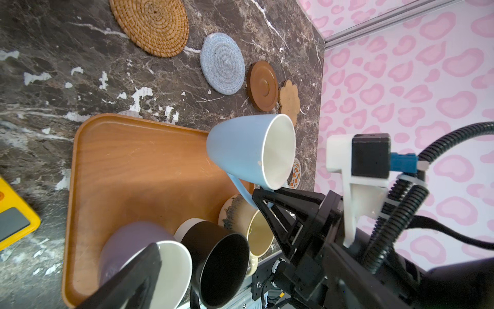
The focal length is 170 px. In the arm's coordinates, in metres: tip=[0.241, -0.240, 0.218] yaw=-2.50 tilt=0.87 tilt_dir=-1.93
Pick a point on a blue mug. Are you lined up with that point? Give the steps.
Blue mug: pixel (240, 149)
Spot straight below the gripper: (131, 189)
Offset right in the picture ≈ 0.074 m
Offset up in the picture ≈ 0.052 m
Picture right, in the arm's axes = (cos(yaw), sin(yaw)) = (cos(-2.50), sin(-2.50)) = (-0.801, -0.598)
Picture up, in the arm's axes = (-sin(yaw), cos(yaw)) = (0.598, -0.801)
Move = offset right × picture right + offset up × picture up = 0.074 × (-0.801, -0.598) + 0.052 × (0.598, -0.801) = (-0.028, -0.086) m
Target = tip + move = (0.241, -0.240) + (-0.028, -0.086) = (0.213, -0.326) m
Length of the move = √((-0.028)² + (-0.086)²) = 0.090 m
Lined up (within 0.02 m)? 0.090 ≥ 0.02, so no
